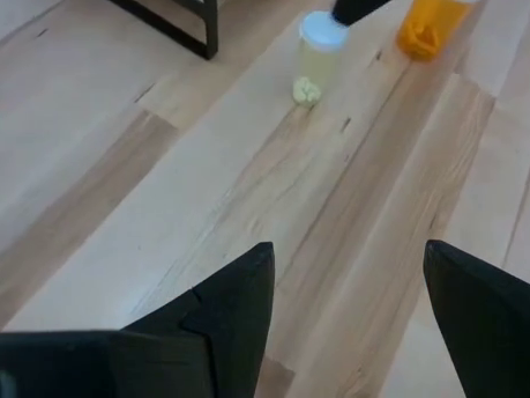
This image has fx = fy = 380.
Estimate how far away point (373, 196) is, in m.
0.246
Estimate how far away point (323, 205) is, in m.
0.235
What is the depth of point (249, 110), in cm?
25.3
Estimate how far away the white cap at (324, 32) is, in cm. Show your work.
Physical size ≈ 2.8 cm
Edge pixels: (305, 16), (341, 46)
Apparent size = √((341 − 305)² + (46 − 16)²) = 47 px
Distance = focal length × physical size / apparent size = 380 × 2.8 / 47 = 22.6 cm
